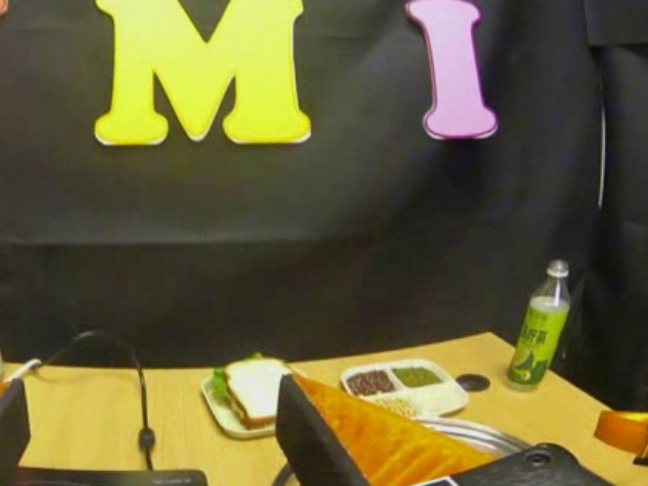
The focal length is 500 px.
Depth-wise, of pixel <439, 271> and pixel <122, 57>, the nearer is pixel <122, 57>.
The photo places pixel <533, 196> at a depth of 87.4 cm.
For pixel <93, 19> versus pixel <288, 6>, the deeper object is pixel <288, 6>.
